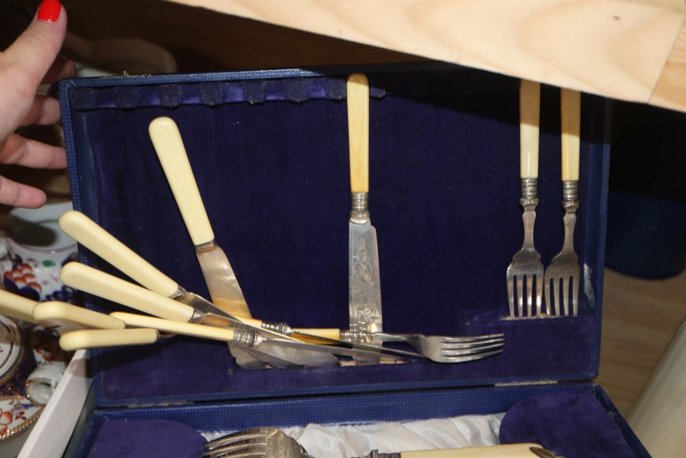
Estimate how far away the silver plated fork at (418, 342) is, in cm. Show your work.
Edges: (342, 340), (505, 343)
Actual size parallel to the image plane ≈ 16.7 cm
Size in pixels = √((505 − 342)² + (343 − 340)²) = 163 px
Focal length ≈ 600 px
Depth = focal length × actual size ÷ size in pixels = 600 × 16.7 ÷ 163 = 61.5 cm
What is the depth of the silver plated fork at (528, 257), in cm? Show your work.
Edges: (525, 80), (525, 319)
Actual size parallel to the image plane ≈ 23.7 cm
Size in pixels = 319 − 80 = 239 px
Depth = focal length × actual size ÷ size in pixels = 600 × 23.7 ÷ 239 = 59.5 cm
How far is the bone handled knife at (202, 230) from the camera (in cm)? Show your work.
Edges: (157, 117), (234, 315)
Actual size parallel to the image plane ≈ 20.1 cm
Size in pixels = √((234 − 157)² + (315 − 117)²) = 212 px
Depth = focal length × actual size ÷ size in pixels = 600 × 20.1 ÷ 212 = 56.9 cm
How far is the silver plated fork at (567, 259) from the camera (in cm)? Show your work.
Edges: (562, 89), (561, 316)
Actual size parallel to the image plane ≈ 22.7 cm
Size in pixels = √((562 − 561)² + (316 − 89)²) = 227 px
Depth = focal length × actual size ÷ size in pixels = 600 × 22.7 ÷ 227 = 60.0 cm
